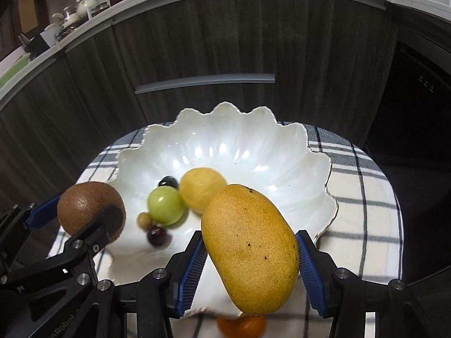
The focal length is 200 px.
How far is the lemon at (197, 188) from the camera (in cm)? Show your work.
Actual span ≈ 5.3 cm
Edge pixels: (185, 203), (214, 169)
Span in pixels = sqrt((214 - 185)^2 + (203 - 169)^2) = 45 px
Distance = focal length * actual span / span in pixels = 200 * 5.3 / 45 = 23.6 cm
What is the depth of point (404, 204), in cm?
61.4
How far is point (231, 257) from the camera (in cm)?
9.5
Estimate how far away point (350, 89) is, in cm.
61.7
